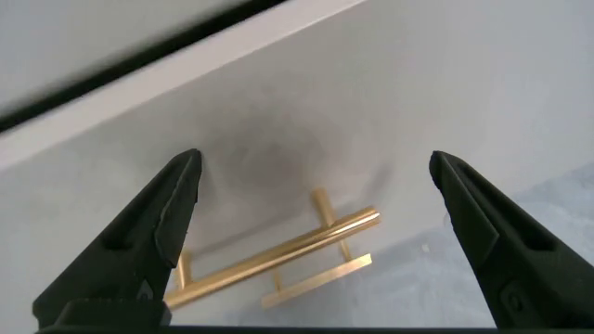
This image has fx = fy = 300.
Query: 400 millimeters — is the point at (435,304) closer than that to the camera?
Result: No.
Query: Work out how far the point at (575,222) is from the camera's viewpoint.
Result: Approximately 564 millimeters.
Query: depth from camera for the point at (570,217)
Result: Approximately 569 millimeters.
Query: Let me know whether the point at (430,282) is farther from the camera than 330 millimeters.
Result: Yes.
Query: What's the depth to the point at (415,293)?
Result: Approximately 575 millimeters.
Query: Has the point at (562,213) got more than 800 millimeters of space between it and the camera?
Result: No.
